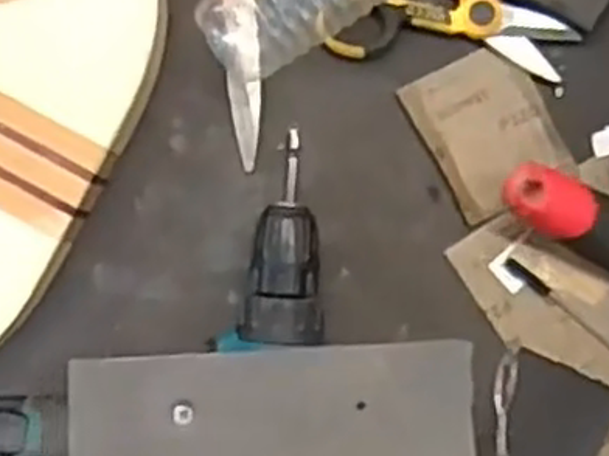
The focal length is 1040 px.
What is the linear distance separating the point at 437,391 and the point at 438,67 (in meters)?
0.317

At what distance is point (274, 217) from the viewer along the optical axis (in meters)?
0.546

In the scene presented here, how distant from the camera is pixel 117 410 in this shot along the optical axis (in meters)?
0.287

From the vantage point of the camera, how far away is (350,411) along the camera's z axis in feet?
0.969

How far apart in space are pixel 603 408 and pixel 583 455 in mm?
27

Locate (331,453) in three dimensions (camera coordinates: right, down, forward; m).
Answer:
(0.007, 0.062, 0.292)

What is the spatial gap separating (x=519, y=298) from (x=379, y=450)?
0.987 feet

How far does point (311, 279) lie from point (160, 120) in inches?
5.08

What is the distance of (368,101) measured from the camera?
0.582 meters

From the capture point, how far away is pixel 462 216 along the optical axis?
1.894ft

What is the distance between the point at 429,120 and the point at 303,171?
7.6 centimetres

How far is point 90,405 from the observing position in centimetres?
28.5

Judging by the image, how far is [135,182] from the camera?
1.922 feet

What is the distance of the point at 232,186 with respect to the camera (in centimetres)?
58.5

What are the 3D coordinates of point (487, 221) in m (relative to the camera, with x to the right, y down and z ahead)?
(0.100, -0.004, 0.577)

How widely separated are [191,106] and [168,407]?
12.62 inches

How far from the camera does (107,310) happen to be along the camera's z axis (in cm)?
58.0

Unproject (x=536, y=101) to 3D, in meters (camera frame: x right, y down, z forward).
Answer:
(0.128, -0.070, 0.580)
